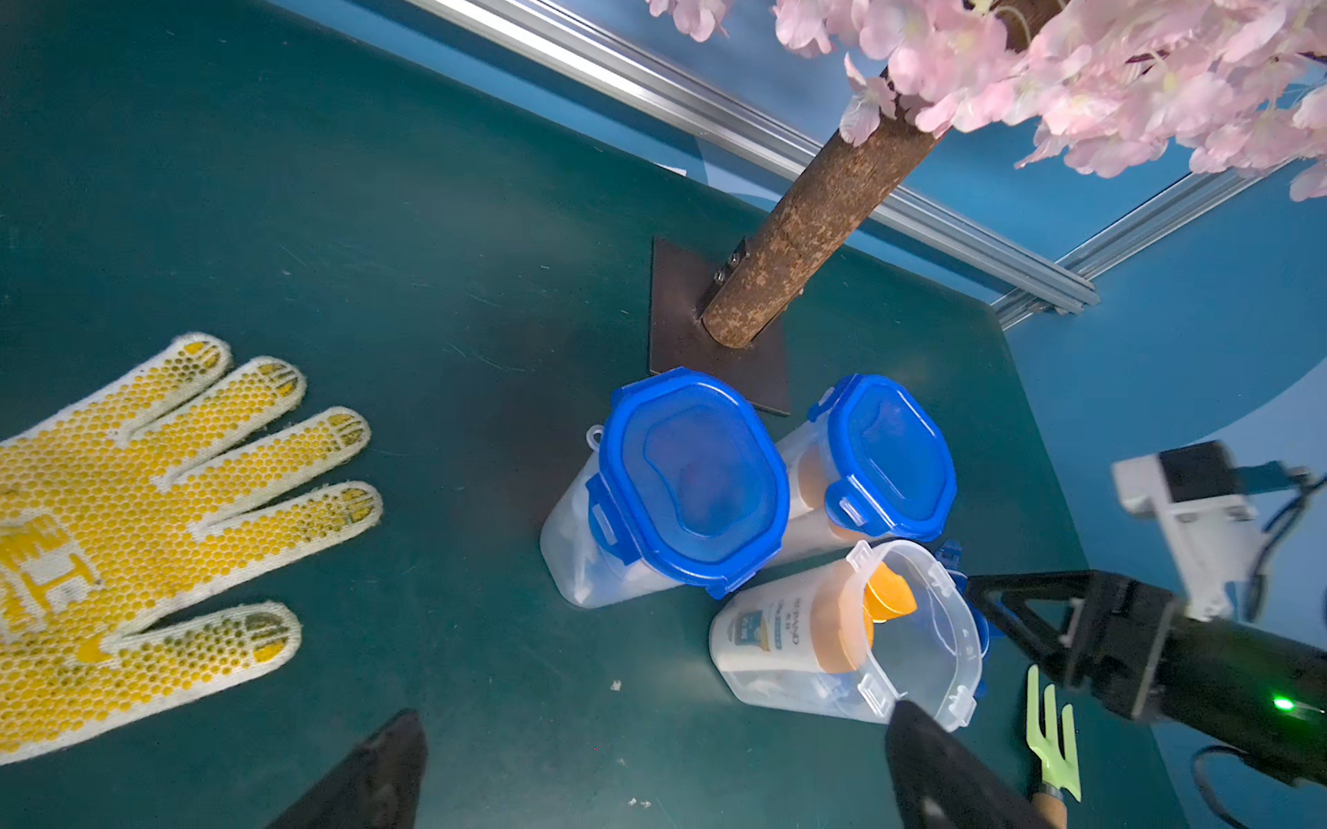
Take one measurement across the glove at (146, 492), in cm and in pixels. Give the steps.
Actual size ≈ 14.7 cm
Endpoints: (108, 386), (218, 690)
Size in pixels = √((218 − 108)² + (690 − 386)²) = 323 px
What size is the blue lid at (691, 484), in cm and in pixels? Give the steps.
Actual size ≈ 8.2 cm
Endpoints: (663, 573), (724, 384)
Size in pixels = √((724 − 663)² + (573 − 384)²) = 199 px
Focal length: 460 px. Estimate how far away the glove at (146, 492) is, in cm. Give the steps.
Distance from the camera = focal length × actual size / size in pixels = 460 × 14.7 / 323 = 20.9 cm
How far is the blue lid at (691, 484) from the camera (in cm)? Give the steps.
Distance from the camera = focal length × actual size / size in pixels = 460 × 8.2 / 199 = 19.0 cm
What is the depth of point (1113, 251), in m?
0.582
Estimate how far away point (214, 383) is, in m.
0.244
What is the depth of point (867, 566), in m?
0.228
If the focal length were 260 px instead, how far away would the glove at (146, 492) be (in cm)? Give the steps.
Distance from the camera = focal length × actual size / size in pixels = 260 × 14.7 / 323 = 11.8 cm
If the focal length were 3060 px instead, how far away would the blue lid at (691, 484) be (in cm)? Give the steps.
Distance from the camera = focal length × actual size / size in pixels = 3060 × 8.2 / 199 = 126.1 cm
